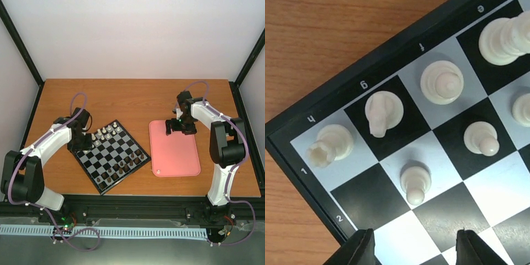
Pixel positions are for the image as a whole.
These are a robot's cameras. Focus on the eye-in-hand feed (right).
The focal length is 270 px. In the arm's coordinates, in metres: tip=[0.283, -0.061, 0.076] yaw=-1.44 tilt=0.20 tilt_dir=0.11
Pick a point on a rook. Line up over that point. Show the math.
Rook: pixel (329, 145)
Where the gripper would land: (415, 202)
Error right in the picture ~ -0.036 m
Error up in the picture ~ 0.031 m
Picture right, in the arm's axes = (cos(yaw), sin(yaw)) = (cos(-1.44), sin(-1.44)) = (0.130, -0.991)
Picture up, in the arm's axes = (-sin(yaw), cos(yaw)) = (0.991, 0.130)
Move = error right * picture right + error up * picture up = -0.036 * (0.130, -0.991) + 0.031 * (0.991, 0.130) = (0.026, 0.040) m
Goal = tip + move = (0.283, -0.061) + (0.026, 0.040) = (0.309, -0.021) m
Distance to move = sqrt(0.026**2 + 0.040**2) = 0.048 m
Lined up already (within 0.02 m)? 0.048 >= 0.02, so no
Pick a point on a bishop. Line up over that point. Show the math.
Bishop: pixel (442, 82)
Where the gripper would land: (415, 202)
Error right in the picture ~ 0.009 m
Error up in the picture ~ 0.056 m
Picture right, in the arm's axes = (cos(yaw), sin(yaw)) = (cos(-1.44), sin(-1.44)) = (0.130, -0.991)
Picture up, in the arm's axes = (-sin(yaw), cos(yaw)) = (0.991, 0.130)
Move = error right * picture right + error up * picture up = 0.009 * (0.130, -0.991) + 0.056 * (0.991, 0.130) = (0.057, -0.002) m
Goal = tip + move = (0.283, -0.061) + (0.057, -0.002) = (0.340, -0.063) m
Distance to move = sqrt(0.057**2 + (-0.002)**2) = 0.057 m
Lined up already (within 0.02 m)? 0.057 >= 0.02, so no
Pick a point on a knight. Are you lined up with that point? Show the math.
Knight: pixel (383, 112)
Where the gripper would land: (415, 202)
Error right in the picture ~ -0.013 m
Error up in the picture ~ 0.045 m
Picture right, in the arm's axes = (cos(yaw), sin(yaw)) = (cos(-1.44), sin(-1.44)) = (0.130, -0.991)
Picture up, in the arm's axes = (-sin(yaw), cos(yaw)) = (0.991, 0.130)
Move = error right * picture right + error up * picture up = -0.013 * (0.130, -0.991) + 0.045 * (0.991, 0.130) = (0.043, 0.019) m
Goal = tip + move = (0.283, -0.061) + (0.043, 0.019) = (0.326, -0.042) m
Distance to move = sqrt(0.043**2 + 0.019**2) = 0.047 m
Lined up (within 0.02 m)? 0.047 >= 0.02, so no
